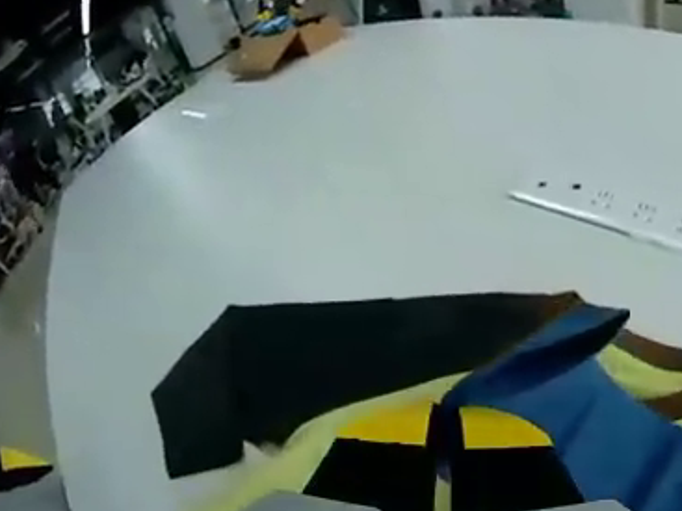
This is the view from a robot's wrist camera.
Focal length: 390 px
Q1. As seen in the photo, which lies farther from the camera: the spot at pixel 653,15 or the black sleeve at 348,357?
A1. Looks like the spot at pixel 653,15.

Q2. Straight-line distance, the cardboard box at 283,43 to the black sleeve at 348,357?
A2. Roughly 0.982 m in a straight line.

Q3. Which of the table at 387,162 and the white power strip at 662,235 is the camera farther from?
A3. The table, by depth.

Q4. distance from camera to the spot at pixel 638,255?
A4. 0.239 m from the camera.

Q5. Does the cardboard box at 283,43 lie farther from the camera than the blue sleeve at 673,461?
A5. Yep.

Q6. Say the depth of the spot at pixel 474,307.
A6. 0.276 m, roughly.

